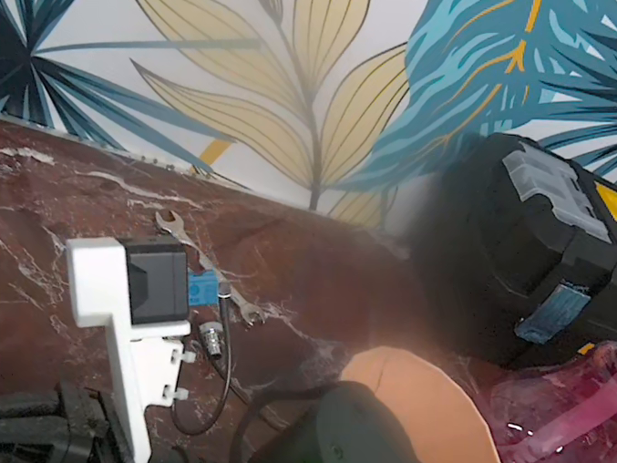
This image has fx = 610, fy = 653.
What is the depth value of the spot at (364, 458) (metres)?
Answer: Roughly 0.246 metres.
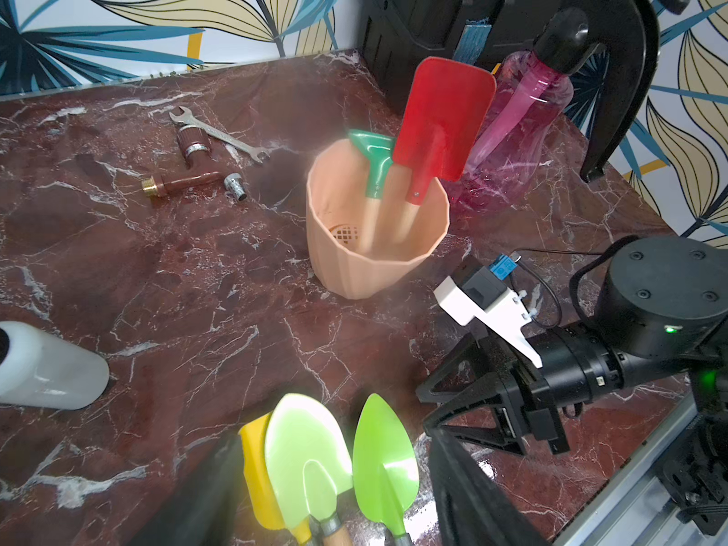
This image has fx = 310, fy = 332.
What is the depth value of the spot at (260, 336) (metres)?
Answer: Roughly 0.324 metres.
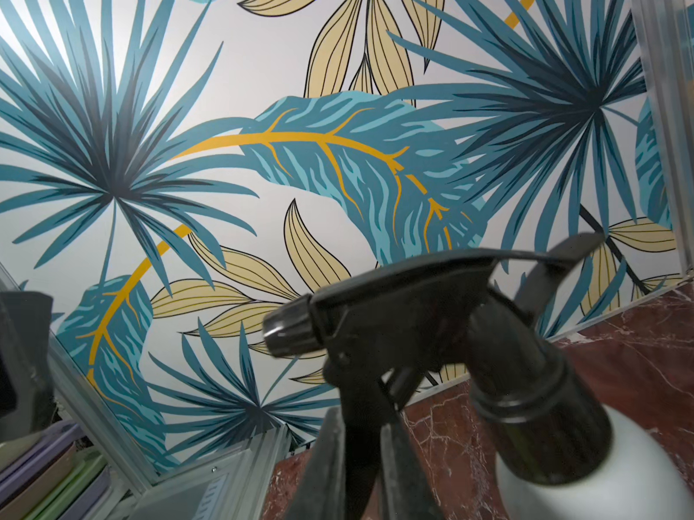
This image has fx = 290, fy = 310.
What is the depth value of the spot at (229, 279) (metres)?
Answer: Roughly 0.482 metres.
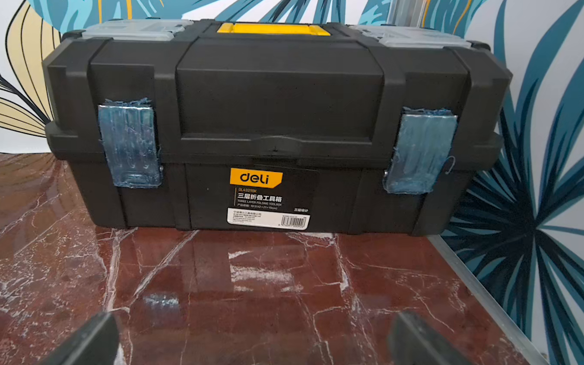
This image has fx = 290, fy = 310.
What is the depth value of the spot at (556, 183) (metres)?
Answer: Roughly 0.289 metres.
